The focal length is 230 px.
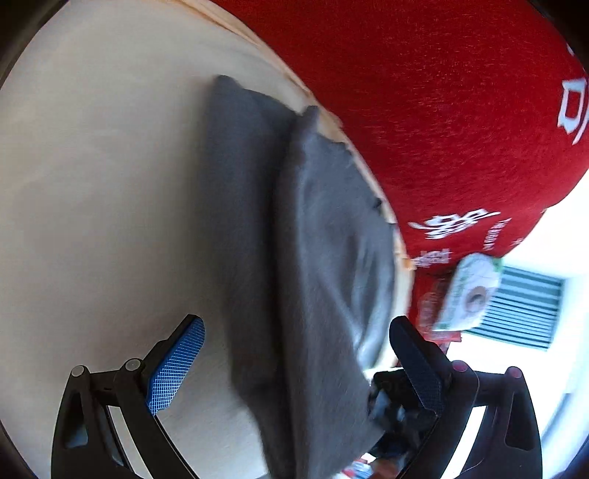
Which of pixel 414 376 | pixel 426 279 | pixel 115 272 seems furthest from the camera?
pixel 426 279

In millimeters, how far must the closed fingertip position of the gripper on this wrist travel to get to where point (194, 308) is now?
72

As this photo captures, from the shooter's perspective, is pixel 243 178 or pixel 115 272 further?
pixel 243 178

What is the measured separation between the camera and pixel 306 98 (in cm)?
22.0

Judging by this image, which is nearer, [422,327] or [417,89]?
[417,89]

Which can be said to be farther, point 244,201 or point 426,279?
point 426,279

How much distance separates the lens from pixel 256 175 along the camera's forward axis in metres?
0.157

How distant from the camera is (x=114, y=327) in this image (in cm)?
9.5

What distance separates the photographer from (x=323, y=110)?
228mm

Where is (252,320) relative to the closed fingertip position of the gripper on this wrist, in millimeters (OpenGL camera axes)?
(-30, -16, -19)

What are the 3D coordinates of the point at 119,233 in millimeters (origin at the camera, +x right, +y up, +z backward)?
(-100, 8, -98)

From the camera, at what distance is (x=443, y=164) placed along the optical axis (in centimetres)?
26.2

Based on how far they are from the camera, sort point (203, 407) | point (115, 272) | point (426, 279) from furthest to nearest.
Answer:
1. point (426, 279)
2. point (203, 407)
3. point (115, 272)

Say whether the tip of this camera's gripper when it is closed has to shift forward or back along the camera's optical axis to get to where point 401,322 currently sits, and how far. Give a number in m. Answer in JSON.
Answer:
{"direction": "back", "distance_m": 0.043}

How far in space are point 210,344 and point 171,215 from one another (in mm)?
96

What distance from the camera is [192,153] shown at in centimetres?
13.2

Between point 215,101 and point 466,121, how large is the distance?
26.8 centimetres

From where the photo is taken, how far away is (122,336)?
0.099m

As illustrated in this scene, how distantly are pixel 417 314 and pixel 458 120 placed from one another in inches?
39.91

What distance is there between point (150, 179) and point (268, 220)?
3.46 inches

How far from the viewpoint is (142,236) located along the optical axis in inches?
4.36

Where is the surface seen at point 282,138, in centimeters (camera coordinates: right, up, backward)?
(-1.2, 9.5, -18.0)

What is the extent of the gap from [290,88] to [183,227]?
185mm

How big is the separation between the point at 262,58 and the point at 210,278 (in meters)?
0.211

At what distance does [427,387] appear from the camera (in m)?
0.059

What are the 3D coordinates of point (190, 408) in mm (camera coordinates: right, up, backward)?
(-83, -126, -127)

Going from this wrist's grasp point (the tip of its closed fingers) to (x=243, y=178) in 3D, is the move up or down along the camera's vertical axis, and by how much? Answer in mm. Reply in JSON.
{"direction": "up", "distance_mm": 83}
